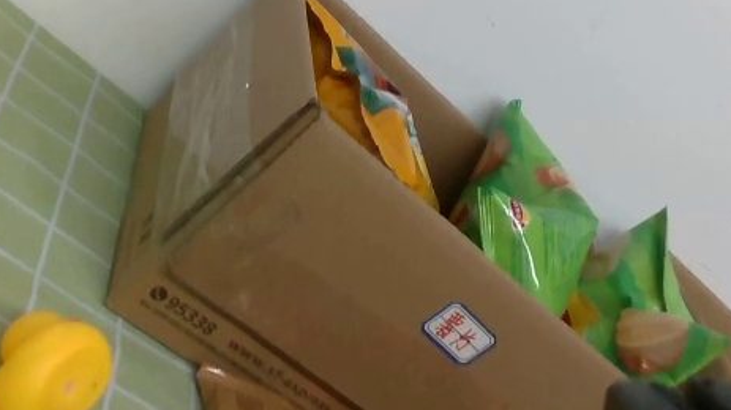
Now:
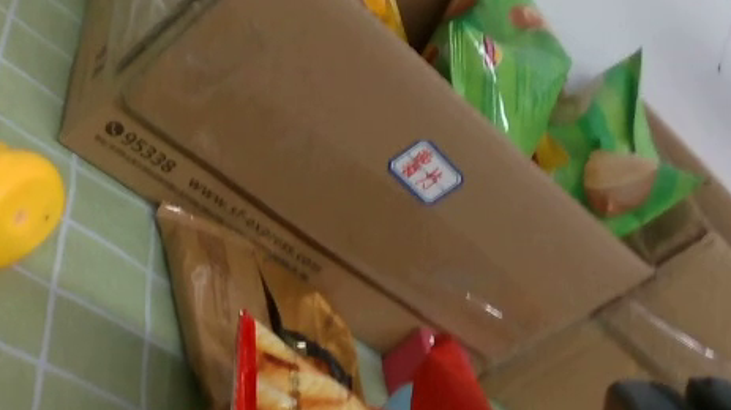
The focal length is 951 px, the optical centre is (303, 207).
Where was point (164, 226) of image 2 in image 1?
[205, 388]
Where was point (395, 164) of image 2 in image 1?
[429, 326]
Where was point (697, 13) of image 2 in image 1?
[719, 170]
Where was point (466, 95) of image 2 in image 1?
[496, 256]
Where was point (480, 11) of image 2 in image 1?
[507, 171]
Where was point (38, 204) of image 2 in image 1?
[87, 373]
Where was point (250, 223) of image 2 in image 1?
[287, 383]
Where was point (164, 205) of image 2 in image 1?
[205, 367]
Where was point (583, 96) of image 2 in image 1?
[612, 254]
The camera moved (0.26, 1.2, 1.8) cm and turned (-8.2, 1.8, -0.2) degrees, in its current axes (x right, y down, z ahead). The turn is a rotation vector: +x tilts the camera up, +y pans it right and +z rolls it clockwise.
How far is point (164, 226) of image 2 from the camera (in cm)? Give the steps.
Same point in image 1: (205, 388)
Lens distortion: small
Corrected for the turn = (205, 388) rotated by (8.2, -1.8, 0.2) degrees = (176, 250)
Shift in y = 250 - 226 = 24 px
Pixels from centre = 250 - 207 = 43 px
Depth = (focal length * move down - pixels from centre * move ahead) / shift = (951 * 1.2 - 43 * 1.8) / 24 = (1141.2 - 77.4) / 24 = 1063.8 / 24 = 44.3 cm
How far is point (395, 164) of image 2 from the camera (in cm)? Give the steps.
Same point in image 1: (429, 326)
Lens distortion: small
Corrected for the turn = (429, 326) rotated by (8.2, -1.8, 0.2) degrees = (398, 189)
Shift in y = 189 - 164 = 25 px
Pixels from centre = 189 - 207 = -18 px
Depth = (focal length * move down - pixels from centre * move ahead) / shift = (951 * 1.2 - (-18) * 1.8) / 25 = (1141.2 - (-32.4)) / 25 = 1173.6 / 25 = 46.9 cm
